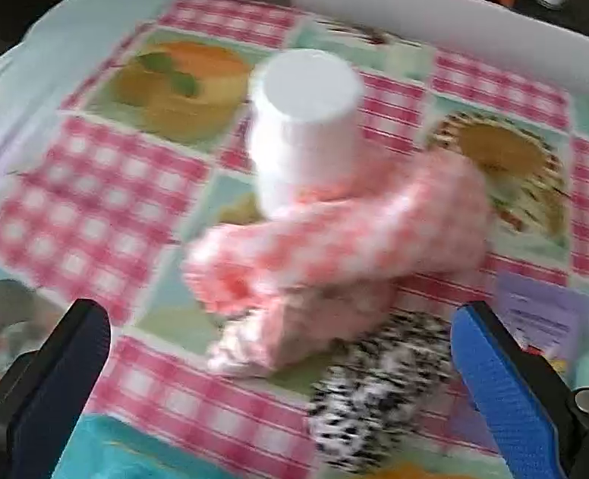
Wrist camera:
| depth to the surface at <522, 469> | 0.08 m. |
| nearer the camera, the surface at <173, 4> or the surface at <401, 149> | The surface at <401, 149>. |
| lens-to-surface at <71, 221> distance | 0.27 m. |
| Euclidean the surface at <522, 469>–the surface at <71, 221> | 0.27 m. |
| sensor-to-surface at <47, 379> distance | 0.08 m. |
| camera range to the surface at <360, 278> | 0.19 m. |
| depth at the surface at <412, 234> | 0.20 m. |
